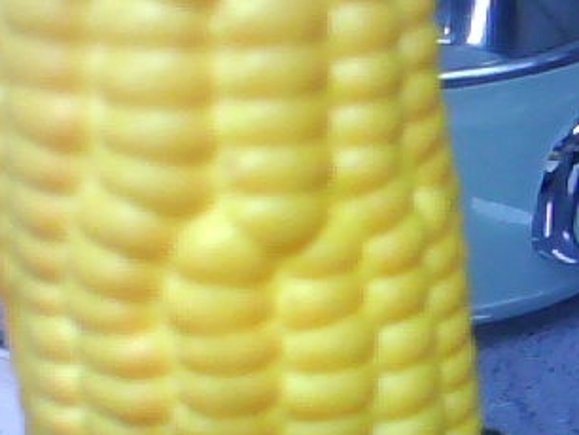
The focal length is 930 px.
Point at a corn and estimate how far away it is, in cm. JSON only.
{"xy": [193, 33], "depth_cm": 7.0}
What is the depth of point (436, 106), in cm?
8.2
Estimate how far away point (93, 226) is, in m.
0.07
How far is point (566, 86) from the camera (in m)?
0.25
